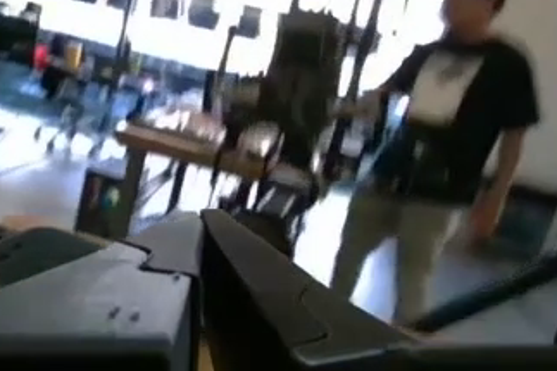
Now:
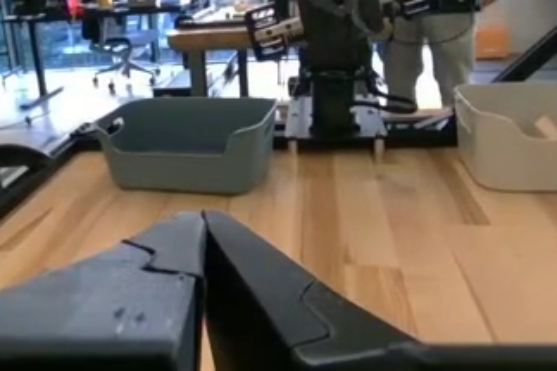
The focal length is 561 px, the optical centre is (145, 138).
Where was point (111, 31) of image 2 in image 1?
[68, 91]
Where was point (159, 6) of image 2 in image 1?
[121, 84]
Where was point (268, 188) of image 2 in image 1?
out of view
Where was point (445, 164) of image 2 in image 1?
out of view
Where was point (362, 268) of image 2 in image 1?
out of view
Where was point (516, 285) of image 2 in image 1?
out of view
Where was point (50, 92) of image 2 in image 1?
out of view
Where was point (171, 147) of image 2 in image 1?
hidden
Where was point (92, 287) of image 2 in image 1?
on the gripper
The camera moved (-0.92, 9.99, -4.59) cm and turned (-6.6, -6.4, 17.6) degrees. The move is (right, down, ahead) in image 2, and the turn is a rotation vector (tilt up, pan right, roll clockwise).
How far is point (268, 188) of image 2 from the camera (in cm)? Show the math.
Match in image 1: out of view, so can't triangulate
Estimated depth ~ 62.0 cm
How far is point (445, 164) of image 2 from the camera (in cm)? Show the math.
Match in image 1: out of view, so can't triangulate
Estimated depth ~ 63.3 cm
